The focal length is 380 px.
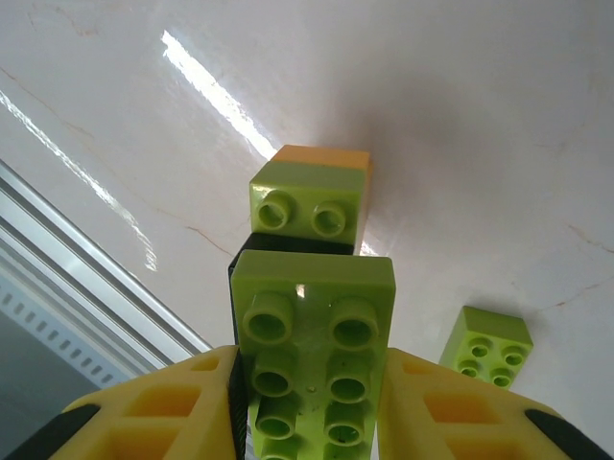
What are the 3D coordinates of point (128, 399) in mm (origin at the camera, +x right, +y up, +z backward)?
(-31, -30, -66)

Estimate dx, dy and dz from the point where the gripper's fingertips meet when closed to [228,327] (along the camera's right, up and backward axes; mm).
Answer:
(-52, -31, -155)

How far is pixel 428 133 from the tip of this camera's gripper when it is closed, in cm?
11.5

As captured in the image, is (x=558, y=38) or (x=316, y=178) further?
(x=558, y=38)

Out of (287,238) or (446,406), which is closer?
(446,406)

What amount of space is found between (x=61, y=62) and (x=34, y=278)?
166mm

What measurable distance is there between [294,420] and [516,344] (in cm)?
14.4

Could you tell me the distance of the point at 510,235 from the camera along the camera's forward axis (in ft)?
0.578

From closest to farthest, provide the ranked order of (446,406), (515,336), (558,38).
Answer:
(446,406) → (558,38) → (515,336)

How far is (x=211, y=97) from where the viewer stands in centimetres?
17.8

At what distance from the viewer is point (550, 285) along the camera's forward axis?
18.3cm

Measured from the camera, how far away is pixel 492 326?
0.619ft

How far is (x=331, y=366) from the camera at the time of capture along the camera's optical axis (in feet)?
0.258

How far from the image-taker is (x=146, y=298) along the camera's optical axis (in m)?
0.256

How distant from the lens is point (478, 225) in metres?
0.178

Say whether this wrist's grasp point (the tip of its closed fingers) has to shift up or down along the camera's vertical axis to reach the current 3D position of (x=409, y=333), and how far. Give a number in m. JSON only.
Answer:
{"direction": "down", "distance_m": 0.026}

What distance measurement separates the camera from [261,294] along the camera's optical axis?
7.4 cm

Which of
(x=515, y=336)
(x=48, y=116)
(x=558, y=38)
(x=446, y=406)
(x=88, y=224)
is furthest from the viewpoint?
(x=88, y=224)

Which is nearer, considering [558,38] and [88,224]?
[558,38]

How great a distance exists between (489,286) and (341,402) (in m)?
0.142

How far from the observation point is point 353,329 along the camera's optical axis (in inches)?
2.99

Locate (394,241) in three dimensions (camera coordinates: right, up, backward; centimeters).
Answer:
(4.5, -0.6, -19.1)

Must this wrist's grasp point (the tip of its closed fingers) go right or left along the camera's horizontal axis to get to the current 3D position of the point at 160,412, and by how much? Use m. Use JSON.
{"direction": "left", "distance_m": 0.029}

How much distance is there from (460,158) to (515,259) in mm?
59

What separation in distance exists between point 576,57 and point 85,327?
337mm

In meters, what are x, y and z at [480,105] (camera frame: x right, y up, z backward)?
(0.072, 0.051, -0.154)

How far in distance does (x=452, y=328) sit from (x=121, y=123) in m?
0.210
